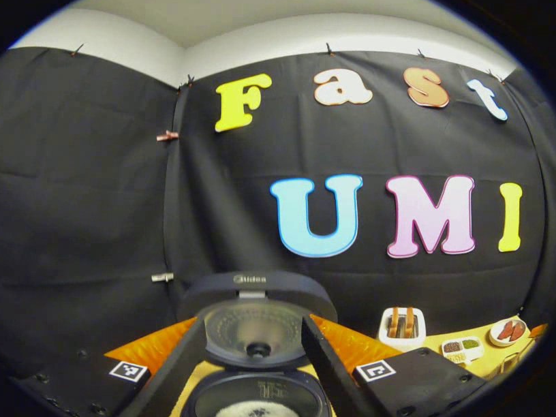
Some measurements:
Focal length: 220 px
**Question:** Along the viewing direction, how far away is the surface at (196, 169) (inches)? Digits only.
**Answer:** 37.3

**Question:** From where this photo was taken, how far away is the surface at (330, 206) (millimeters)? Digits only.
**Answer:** 754

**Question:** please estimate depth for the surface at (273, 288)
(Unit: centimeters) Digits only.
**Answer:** 21.7

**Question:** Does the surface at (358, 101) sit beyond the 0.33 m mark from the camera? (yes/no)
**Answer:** Yes

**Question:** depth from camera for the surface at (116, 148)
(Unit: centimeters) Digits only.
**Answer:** 69.1

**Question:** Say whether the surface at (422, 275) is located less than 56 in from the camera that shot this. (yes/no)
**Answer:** Yes

